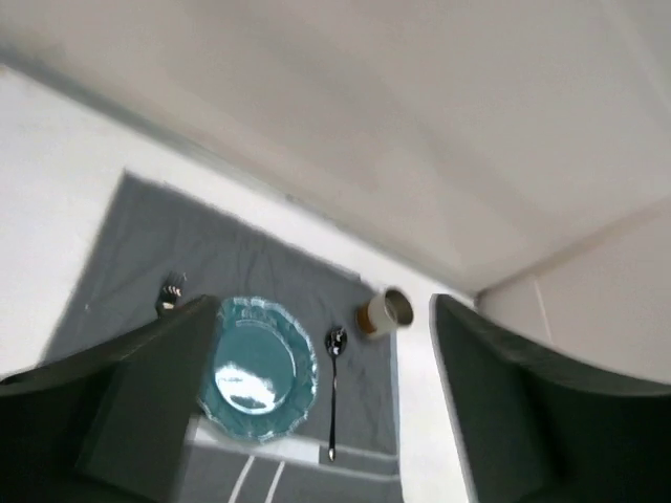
- Does the cup at (x=385, y=313) have a width larger than 12 centimeters? Yes or no?
- No.
- Please estimate the real-world length of the cup at (x=385, y=313), taking its longest visible dimension.
- 10.4 centimeters.
- Which object lies further away from the lens, the plate at (x=259, y=388) or the cup at (x=385, y=313)?
- The cup.
